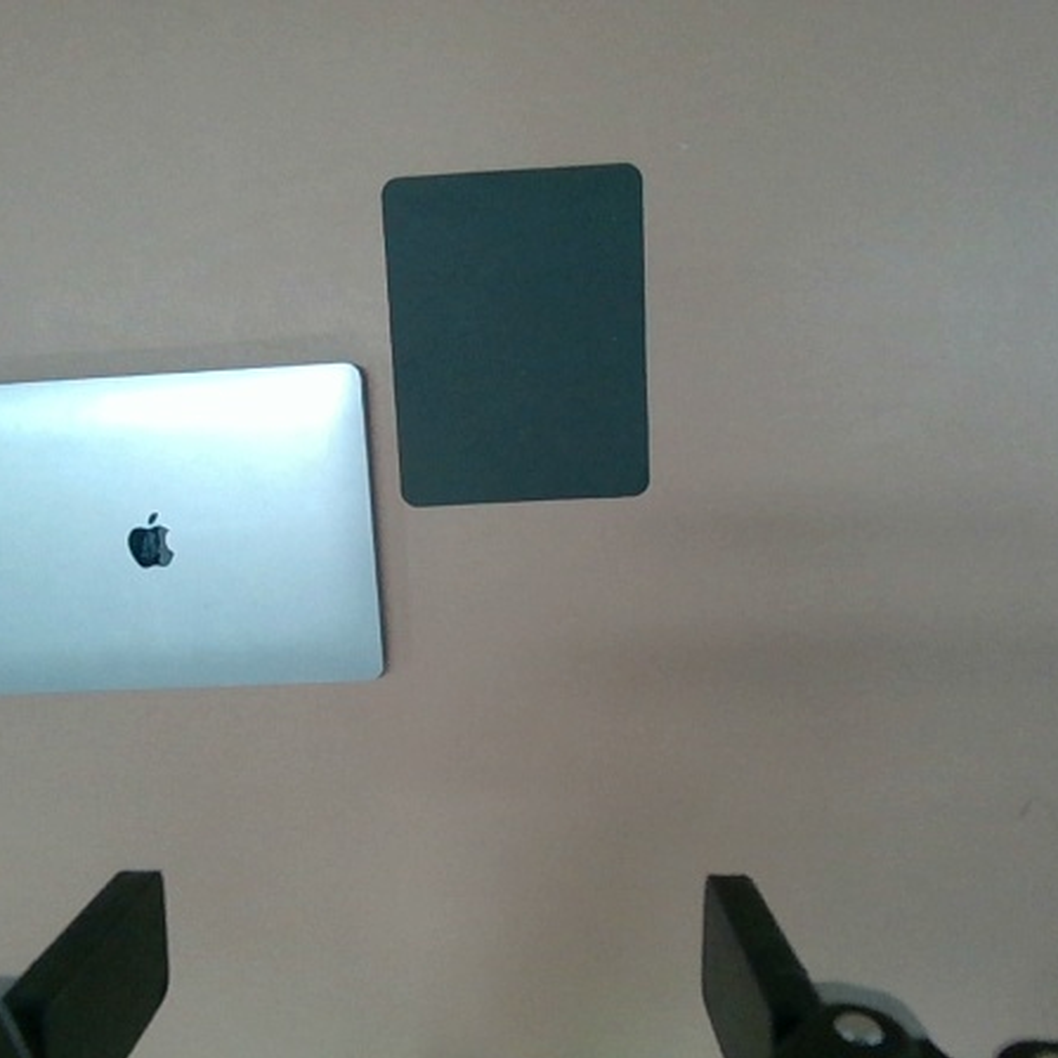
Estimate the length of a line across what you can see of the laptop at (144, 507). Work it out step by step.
Real span: about 21.4 cm
Endpoints: (136, 375), (155, 689)
Span in pixels = sqrt((155 - 136)^2 + (689 - 375)^2) = 315 px
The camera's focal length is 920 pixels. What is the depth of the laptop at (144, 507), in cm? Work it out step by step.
Distance from the camera = focal length * real span / span in pixels = 920 * 21.4 / 315 = 62.5 cm
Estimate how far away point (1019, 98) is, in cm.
55.6
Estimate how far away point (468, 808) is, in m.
0.654
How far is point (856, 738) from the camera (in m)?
0.636
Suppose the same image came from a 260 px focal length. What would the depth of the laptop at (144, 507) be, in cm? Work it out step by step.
Distance from the camera = focal length * real span / span in pixels = 260 * 21.4 / 315 = 17.7 cm
